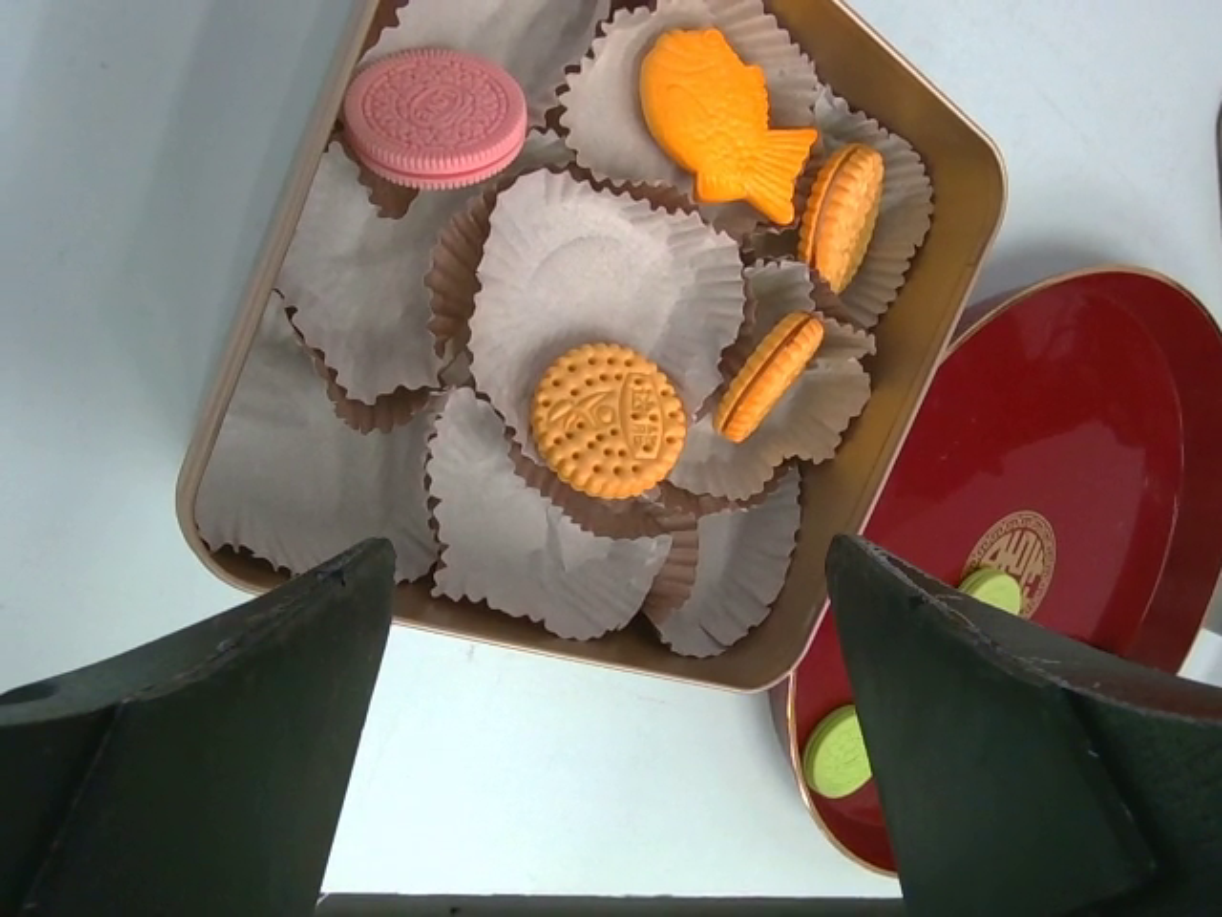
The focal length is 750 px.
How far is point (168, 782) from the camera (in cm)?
7.5
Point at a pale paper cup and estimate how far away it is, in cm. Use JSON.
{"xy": [294, 488], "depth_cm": 20.3}
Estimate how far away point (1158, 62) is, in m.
0.32
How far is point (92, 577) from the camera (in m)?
0.20
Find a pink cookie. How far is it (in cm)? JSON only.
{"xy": [434, 119], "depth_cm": 17.8}
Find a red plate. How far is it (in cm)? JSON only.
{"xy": [1058, 463], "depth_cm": 36.0}
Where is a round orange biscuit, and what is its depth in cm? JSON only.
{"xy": [608, 421], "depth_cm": 22.4}
